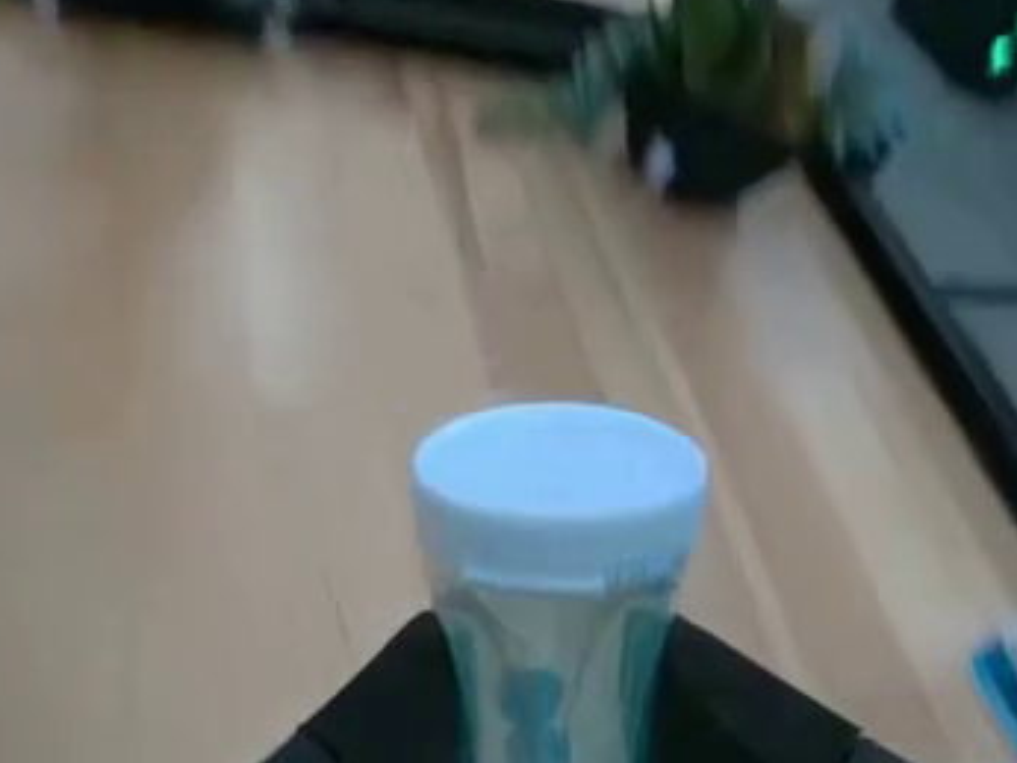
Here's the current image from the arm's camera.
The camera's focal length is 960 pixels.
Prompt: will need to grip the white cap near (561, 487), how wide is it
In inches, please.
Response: Looks like 1.0 inches.

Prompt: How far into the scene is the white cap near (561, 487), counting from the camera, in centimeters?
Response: About 8.1 centimeters from the camera.

